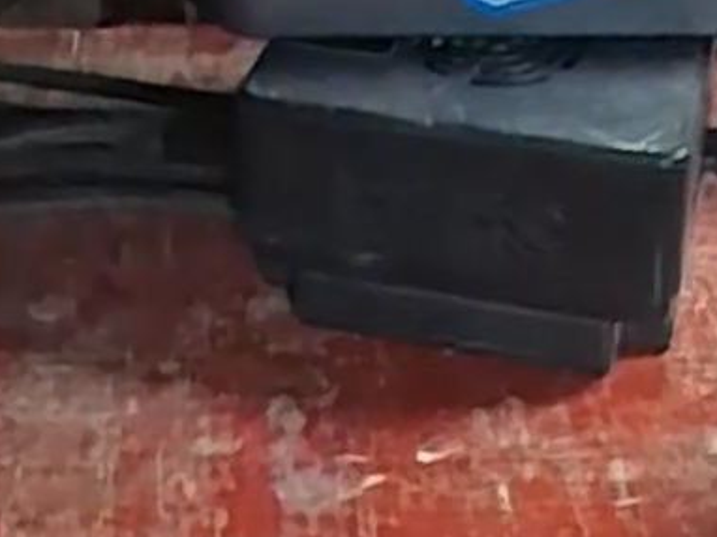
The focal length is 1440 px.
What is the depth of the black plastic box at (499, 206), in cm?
25.3
